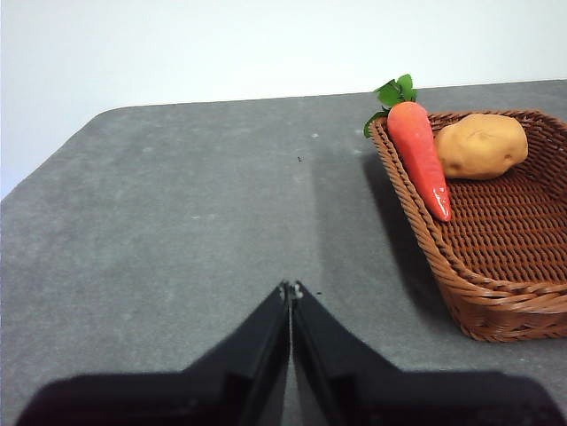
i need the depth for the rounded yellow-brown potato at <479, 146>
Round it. 38 centimetres
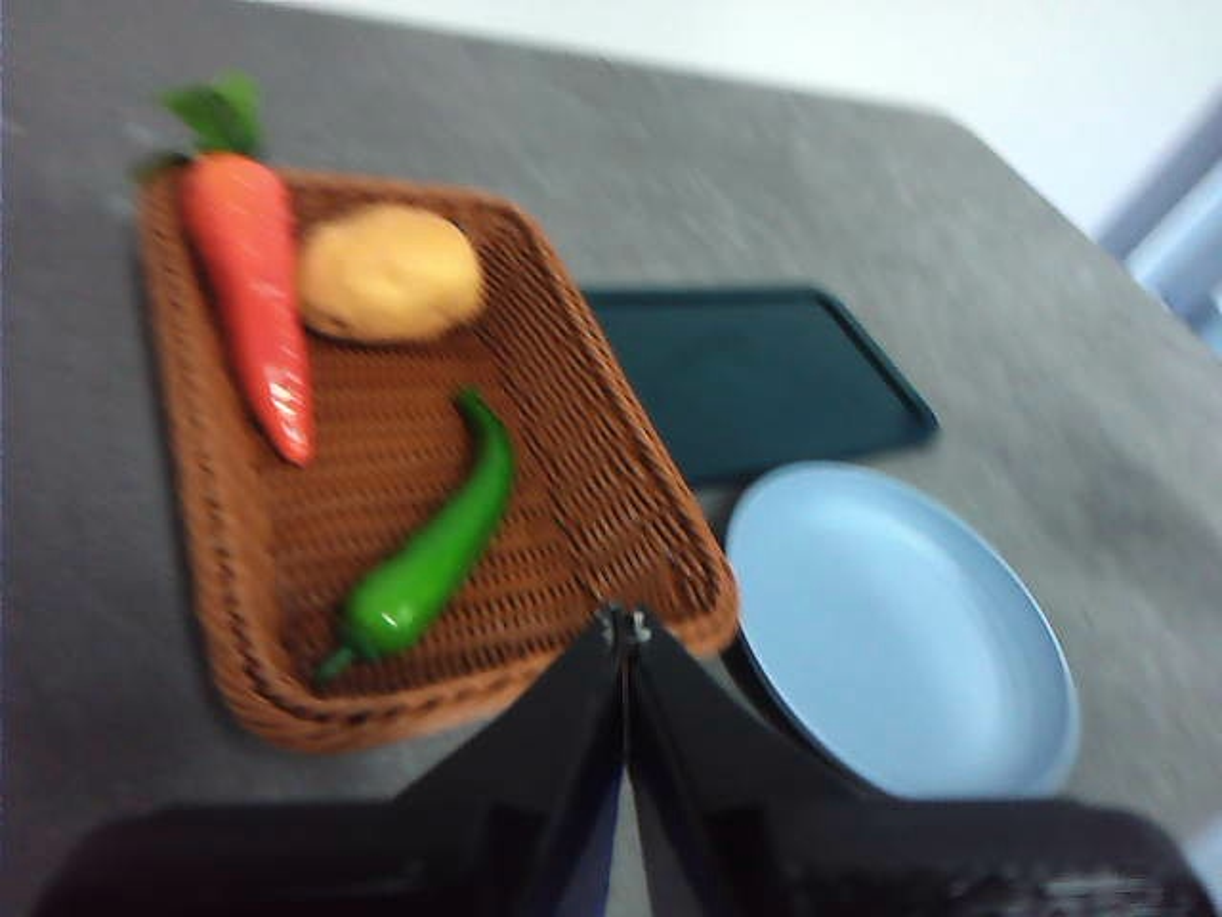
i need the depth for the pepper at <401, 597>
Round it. 31 centimetres
